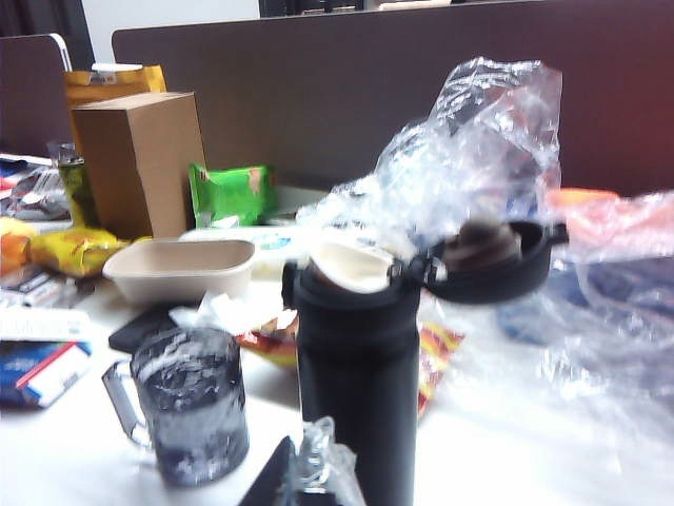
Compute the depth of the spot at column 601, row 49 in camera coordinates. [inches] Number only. 22.9
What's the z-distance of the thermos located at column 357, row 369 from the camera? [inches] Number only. 8.8
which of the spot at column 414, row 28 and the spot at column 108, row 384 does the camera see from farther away spot at column 414, row 28
